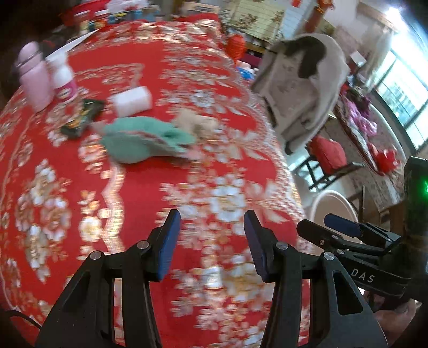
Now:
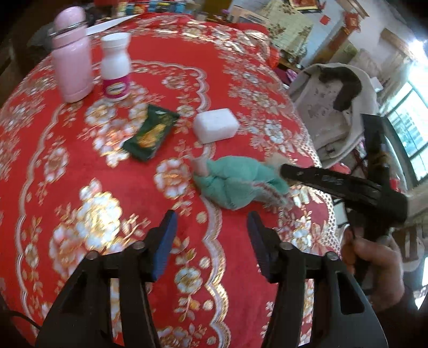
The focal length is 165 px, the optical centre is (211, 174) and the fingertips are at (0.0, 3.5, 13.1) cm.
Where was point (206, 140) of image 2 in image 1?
[123, 114]
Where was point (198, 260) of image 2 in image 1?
[100, 210]
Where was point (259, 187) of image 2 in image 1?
[136, 135]
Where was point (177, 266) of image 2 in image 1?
[82, 215]
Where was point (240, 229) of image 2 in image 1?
[140, 183]
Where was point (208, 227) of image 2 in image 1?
[109, 181]
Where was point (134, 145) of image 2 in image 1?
[66, 128]
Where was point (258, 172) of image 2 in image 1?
[145, 125]
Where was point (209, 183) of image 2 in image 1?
[105, 142]
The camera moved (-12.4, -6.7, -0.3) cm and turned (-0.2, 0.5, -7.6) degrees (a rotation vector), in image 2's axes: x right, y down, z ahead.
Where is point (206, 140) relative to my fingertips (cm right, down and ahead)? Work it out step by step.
Match in image 1: (123, 114)
Lens distortion: too large to triangulate
Depth by eye ≈ 22.0 cm
Right of the camera = (x - centre x) * depth / focal length = (206 - 211) * 22.0 / 165 = -0.7 cm
Down from the camera = (y - centre y) * depth / focal length = (140 - 174) * 22.0 / 165 = -4.5 cm
Offset = (right, down, depth) - fingertips = (-0.7, -4.5, 22.0) - (0.0, 3.5, 13.1) = (-0.7, -8.0, 8.9) cm
Between the fingers? no
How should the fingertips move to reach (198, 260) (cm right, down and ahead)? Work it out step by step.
Match in image 1: (100, 210)
Lens distortion: too large to triangulate
Depth by eye ≈ 15.9 cm
Right of the camera ≈ -1.4 cm
Down from the camera ≈ 9.1 cm
Offset = (right, down, depth) - fingertips = (-1.4, 9.1, 15.9) - (0.0, 3.5, 13.1) = (-1.4, 5.6, 2.8) cm
Between the fingers? no
